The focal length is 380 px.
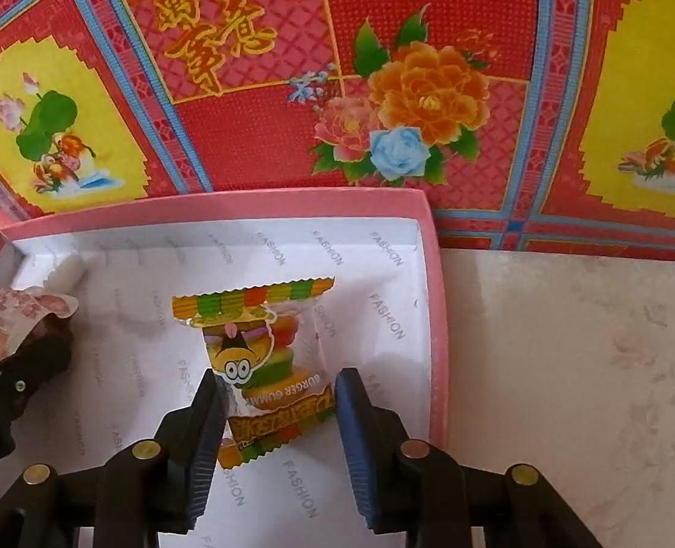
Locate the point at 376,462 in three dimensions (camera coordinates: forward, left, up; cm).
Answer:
(7.6, -1.0, -4.2)

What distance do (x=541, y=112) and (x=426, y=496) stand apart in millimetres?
124

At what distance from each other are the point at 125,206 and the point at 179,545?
164mm

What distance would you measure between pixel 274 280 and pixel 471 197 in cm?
9.5

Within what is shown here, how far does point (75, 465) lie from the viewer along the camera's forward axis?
0.123 m

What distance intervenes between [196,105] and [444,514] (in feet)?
0.486

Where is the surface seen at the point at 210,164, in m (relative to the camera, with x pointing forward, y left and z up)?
(0.151, 0.054, 0.048)

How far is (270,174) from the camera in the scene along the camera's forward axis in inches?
6.05

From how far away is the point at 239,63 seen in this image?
0.110 meters

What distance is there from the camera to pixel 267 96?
12.2 centimetres

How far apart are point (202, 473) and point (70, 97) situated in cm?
15.4

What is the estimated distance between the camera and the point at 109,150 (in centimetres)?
14.3

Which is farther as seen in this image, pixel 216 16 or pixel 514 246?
pixel 514 246

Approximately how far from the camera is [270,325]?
0.376ft

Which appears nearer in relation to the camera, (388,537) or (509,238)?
(388,537)

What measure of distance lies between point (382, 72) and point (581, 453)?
0.509 ft

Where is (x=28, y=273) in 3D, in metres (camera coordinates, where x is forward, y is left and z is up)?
(0.194, 0.213, 0.002)

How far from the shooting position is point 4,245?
7.49 inches

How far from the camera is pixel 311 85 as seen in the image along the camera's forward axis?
117 millimetres

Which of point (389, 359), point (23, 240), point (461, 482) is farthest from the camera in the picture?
point (23, 240)

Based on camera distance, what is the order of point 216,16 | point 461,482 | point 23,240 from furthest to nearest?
1. point 23,240
2. point 216,16
3. point 461,482

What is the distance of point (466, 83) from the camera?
109 millimetres
